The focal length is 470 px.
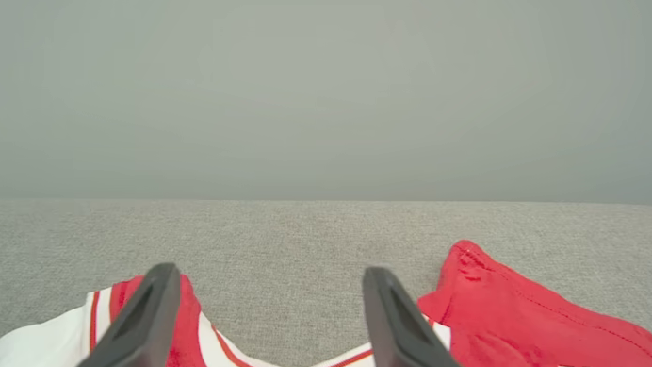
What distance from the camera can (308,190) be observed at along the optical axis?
65.7 cm

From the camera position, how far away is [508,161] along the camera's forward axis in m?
0.62

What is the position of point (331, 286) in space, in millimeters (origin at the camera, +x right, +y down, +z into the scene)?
(3, 66, 297)

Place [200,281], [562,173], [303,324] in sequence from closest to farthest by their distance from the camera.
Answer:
[303,324] → [200,281] → [562,173]

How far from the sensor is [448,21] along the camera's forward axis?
0.55m

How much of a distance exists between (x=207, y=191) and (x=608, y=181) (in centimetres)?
52.3

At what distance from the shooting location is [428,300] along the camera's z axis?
0.894 feet

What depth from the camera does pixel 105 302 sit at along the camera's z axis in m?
0.24

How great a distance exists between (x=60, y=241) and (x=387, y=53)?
41.2cm

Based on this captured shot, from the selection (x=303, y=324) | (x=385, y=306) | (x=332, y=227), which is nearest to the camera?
(x=385, y=306)

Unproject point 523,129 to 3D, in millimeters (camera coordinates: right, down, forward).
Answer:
(234, -62, 606)

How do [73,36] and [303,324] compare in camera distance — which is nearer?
[303,324]

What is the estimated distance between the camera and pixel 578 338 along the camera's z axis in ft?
0.85

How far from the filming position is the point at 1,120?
638mm

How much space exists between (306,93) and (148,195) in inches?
11.34

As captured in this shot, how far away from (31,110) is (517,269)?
0.65m

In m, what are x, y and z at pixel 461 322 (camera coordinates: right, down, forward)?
(0.072, 0.075, 0.256)

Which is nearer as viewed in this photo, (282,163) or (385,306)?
(385,306)

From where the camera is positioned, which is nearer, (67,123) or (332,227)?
(332,227)

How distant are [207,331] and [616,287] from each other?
0.26 metres

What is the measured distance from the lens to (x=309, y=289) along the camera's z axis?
29.2cm

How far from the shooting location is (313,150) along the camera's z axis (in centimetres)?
63.1

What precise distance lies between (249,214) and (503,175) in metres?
0.38
